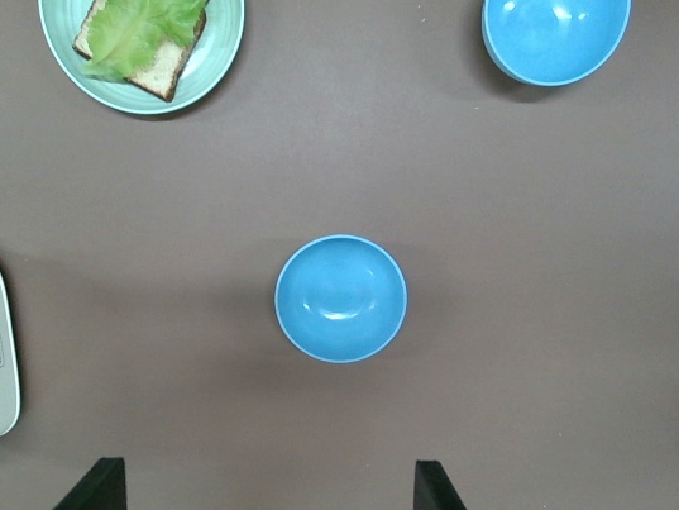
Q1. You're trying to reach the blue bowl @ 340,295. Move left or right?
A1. right

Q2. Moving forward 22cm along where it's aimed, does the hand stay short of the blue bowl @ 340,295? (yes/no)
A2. yes

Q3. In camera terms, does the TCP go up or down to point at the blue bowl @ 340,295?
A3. up

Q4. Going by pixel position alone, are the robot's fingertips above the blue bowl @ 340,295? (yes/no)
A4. no

